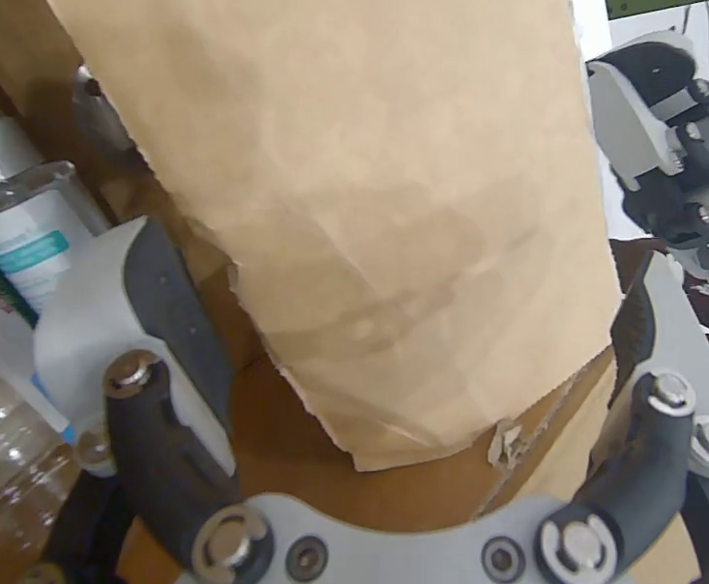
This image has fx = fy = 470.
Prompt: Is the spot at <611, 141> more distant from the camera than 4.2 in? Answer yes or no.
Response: Yes

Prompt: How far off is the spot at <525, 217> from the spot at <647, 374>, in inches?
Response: Roughly 2.8 in

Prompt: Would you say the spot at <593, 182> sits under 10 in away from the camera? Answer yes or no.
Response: Yes

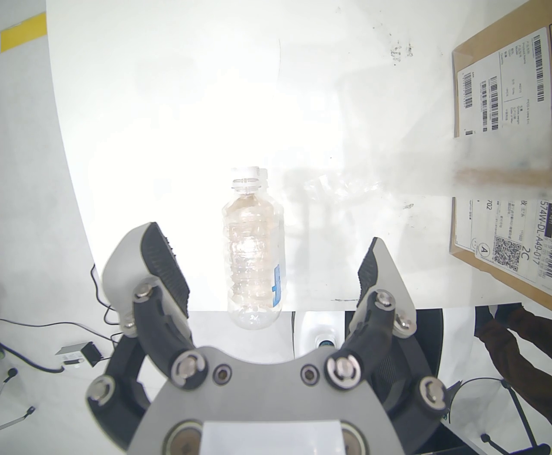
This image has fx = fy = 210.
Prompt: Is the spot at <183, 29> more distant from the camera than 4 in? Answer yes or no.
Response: Yes

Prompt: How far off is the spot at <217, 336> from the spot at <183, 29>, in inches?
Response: Roughly 46.1 in

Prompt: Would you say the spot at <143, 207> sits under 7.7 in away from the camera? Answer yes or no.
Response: No

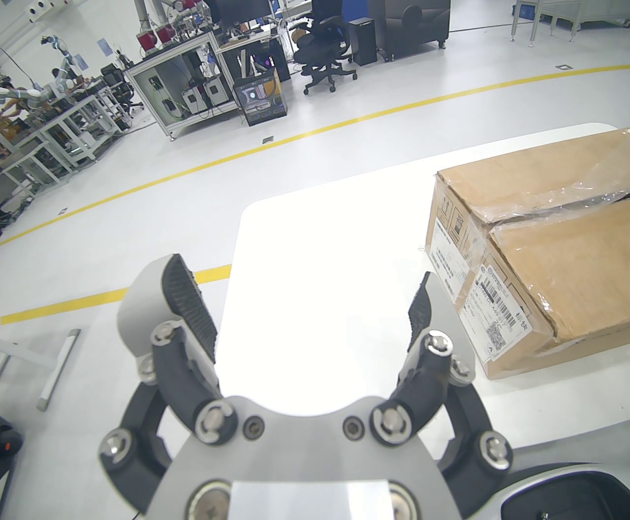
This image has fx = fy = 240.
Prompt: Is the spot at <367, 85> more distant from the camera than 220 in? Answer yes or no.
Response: No

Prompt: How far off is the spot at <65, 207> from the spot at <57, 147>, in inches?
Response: Roughly 54.6 in

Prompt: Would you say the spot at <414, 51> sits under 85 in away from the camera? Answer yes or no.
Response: No

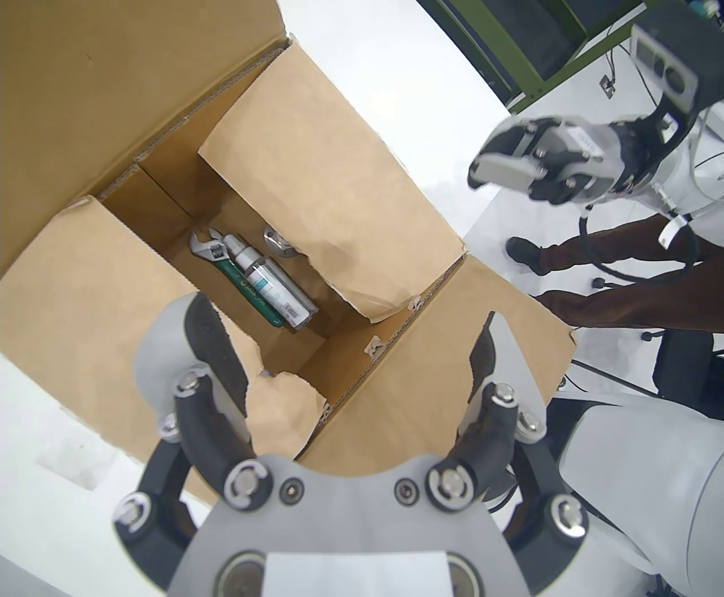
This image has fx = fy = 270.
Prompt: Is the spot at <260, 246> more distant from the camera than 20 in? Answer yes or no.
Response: No

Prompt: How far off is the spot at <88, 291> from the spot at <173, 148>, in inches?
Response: Roughly 4.7 in

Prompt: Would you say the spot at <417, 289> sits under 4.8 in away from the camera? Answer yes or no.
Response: No

